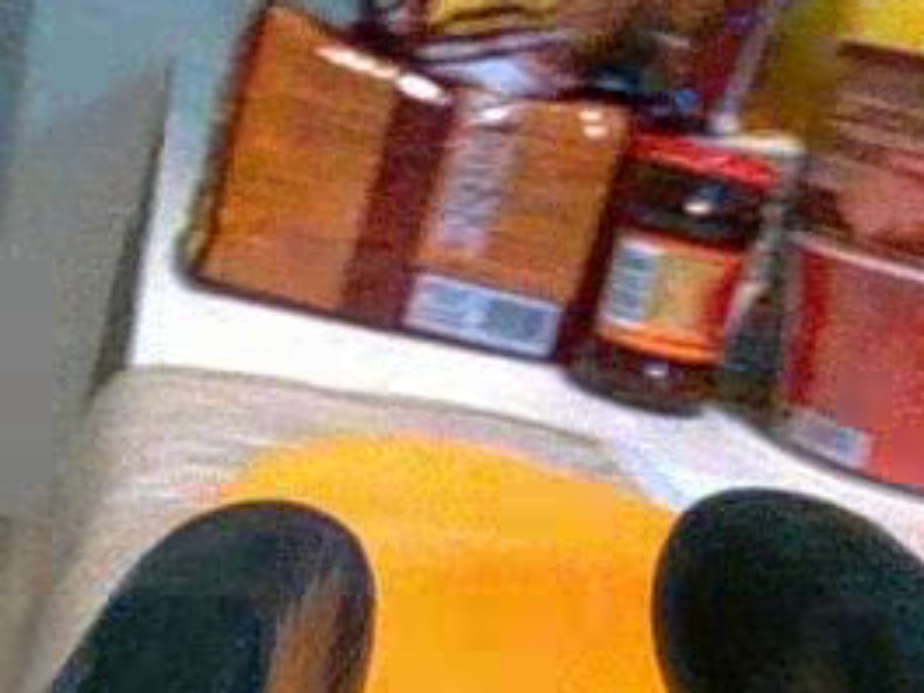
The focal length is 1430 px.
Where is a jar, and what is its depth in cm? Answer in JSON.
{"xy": [694, 197], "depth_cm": 56.3}
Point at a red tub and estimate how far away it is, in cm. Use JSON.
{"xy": [904, 411], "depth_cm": 52.7}
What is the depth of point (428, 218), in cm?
58.9
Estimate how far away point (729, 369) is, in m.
0.598
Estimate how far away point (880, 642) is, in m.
0.075
